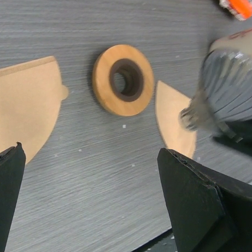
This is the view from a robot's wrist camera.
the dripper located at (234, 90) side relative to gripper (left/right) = right
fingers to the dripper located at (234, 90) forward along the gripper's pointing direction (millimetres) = 94
